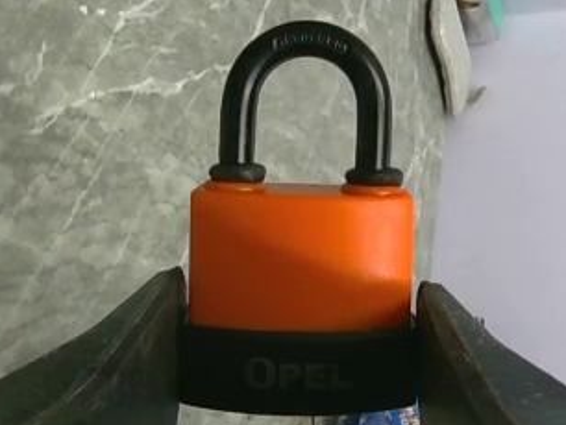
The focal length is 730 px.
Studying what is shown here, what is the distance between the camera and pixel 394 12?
64.8 cm

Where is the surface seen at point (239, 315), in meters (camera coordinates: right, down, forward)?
(-0.008, 0.018, 0.131)

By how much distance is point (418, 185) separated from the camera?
719 mm

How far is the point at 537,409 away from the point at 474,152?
76.7 cm

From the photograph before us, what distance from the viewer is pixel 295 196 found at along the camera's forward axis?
0.429 feet

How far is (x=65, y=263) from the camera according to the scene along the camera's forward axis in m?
0.305

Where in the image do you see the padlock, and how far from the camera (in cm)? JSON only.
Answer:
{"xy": [304, 255], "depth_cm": 12.9}

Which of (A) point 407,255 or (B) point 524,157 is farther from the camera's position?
(B) point 524,157

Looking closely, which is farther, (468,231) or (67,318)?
(468,231)

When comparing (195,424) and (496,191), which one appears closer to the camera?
(195,424)

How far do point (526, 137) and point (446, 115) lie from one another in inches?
3.64

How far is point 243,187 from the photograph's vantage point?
133 millimetres

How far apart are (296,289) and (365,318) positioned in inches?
0.53

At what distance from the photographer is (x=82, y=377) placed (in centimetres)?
9.3

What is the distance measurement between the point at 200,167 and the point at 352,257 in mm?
267

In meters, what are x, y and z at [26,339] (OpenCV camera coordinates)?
(-0.099, 0.049, 0.288)

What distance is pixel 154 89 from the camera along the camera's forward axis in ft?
1.159

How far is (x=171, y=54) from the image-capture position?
0.364 m
